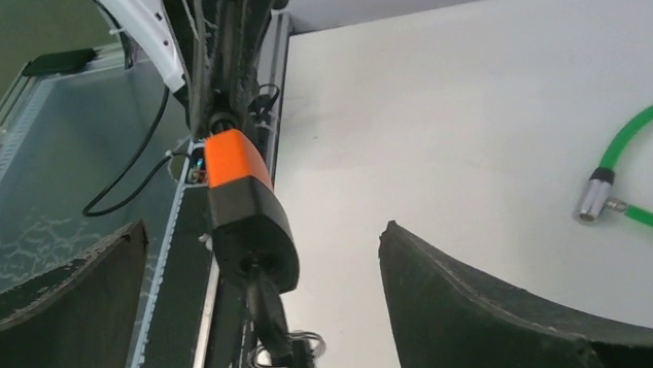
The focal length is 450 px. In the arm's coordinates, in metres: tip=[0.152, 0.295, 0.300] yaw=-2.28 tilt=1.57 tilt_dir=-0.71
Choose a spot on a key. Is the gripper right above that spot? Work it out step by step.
Key: at (269, 310)
Spot straight below the gripper: (263, 233)
Gap right in the image ≈ 0.007 m
Gap up in the image ≈ -0.036 m
Image right, in the arm's axes = (cos(yaw), sin(yaw)) = (cos(-2.28), sin(-2.28)) = (-0.651, -0.759)
Image up, in the arm's axes = (-sin(yaw), cos(yaw)) = (0.759, -0.651)
Move = gap right · image right + gap up · image up = 0.007 · (-0.651, -0.759) + (-0.036) · (0.759, -0.651) = (-0.032, 0.018) m
New position = tip + move = (0.152, 0.295) + (-0.032, 0.018) = (0.120, 0.313) m
Length of the move = √((-0.032)² + 0.018²) = 0.037 m
Lined up (within 0.02 m)? 0.037 ≥ 0.02, so no
